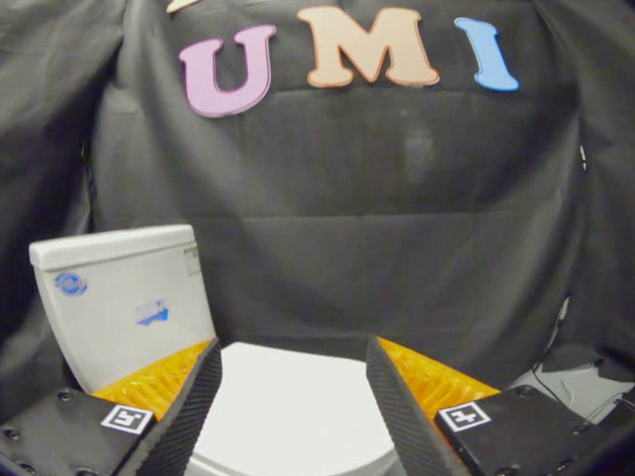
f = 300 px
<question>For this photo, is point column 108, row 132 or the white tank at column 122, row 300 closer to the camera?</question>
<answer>the white tank at column 122, row 300</answer>
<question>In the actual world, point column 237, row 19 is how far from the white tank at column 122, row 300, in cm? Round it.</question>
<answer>89 cm</answer>
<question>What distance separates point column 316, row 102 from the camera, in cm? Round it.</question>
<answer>67 cm</answer>
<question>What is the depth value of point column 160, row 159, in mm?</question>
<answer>741 mm</answer>
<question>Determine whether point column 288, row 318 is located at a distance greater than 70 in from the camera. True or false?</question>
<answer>false</answer>
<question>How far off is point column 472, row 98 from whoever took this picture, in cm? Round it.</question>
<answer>62 cm</answer>
